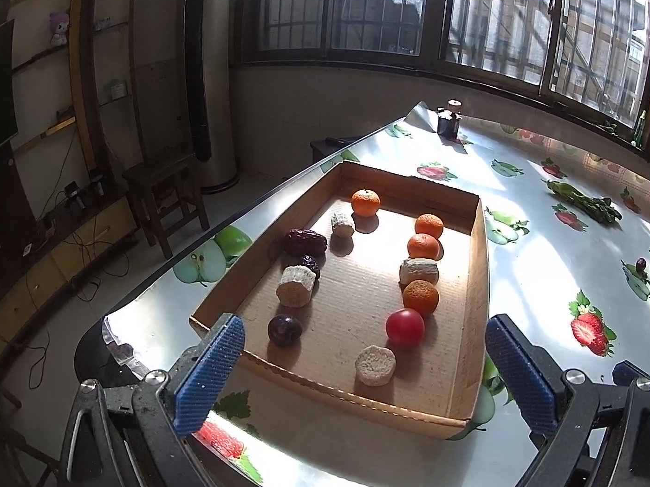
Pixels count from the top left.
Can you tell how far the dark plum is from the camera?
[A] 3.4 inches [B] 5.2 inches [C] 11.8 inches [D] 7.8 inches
[D]
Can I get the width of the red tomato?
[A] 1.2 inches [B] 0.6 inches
[A]
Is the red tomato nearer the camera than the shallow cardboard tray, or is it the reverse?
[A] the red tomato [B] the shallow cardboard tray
[A]
